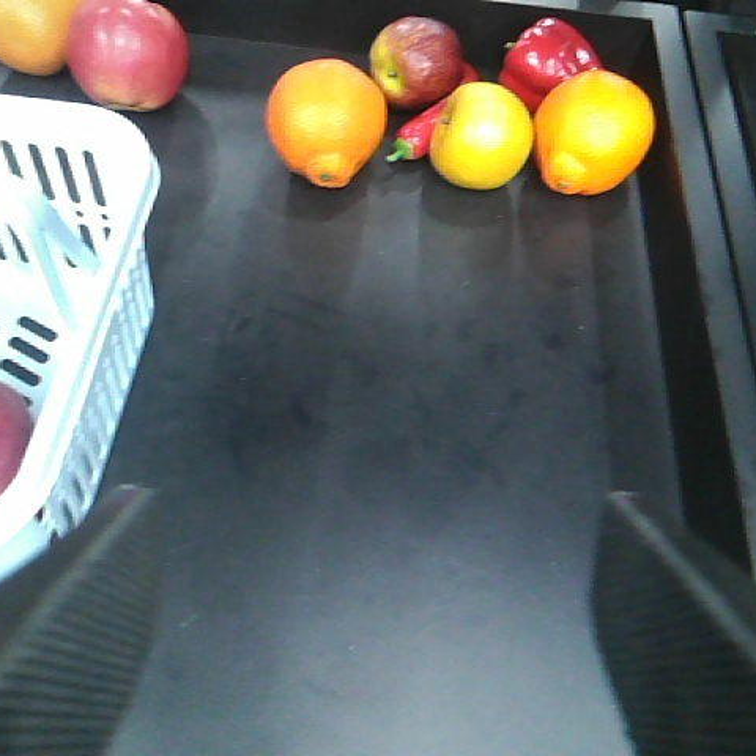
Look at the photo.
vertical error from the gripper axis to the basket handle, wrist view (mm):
up by 8
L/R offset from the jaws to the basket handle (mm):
left by 152
